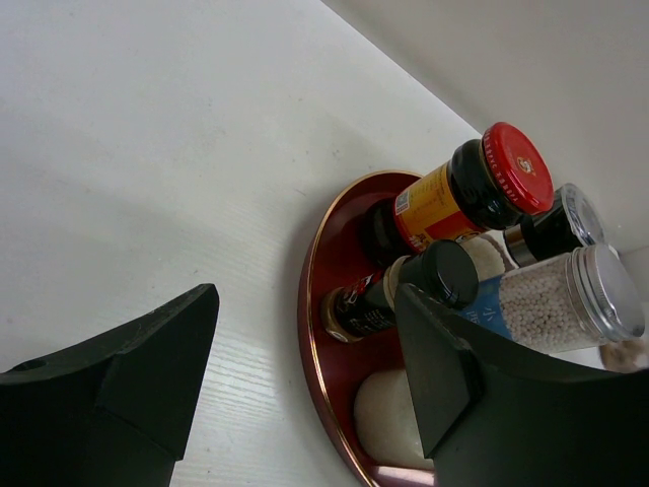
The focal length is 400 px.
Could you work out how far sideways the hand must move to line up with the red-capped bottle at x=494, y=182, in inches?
right by 4.4 inches
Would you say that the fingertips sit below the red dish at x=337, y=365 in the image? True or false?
false
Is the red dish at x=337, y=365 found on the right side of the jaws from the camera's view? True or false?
true
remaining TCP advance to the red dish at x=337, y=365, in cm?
3.1 centimeters
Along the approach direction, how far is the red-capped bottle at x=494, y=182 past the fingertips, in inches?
4.0 inches
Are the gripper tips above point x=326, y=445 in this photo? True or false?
true
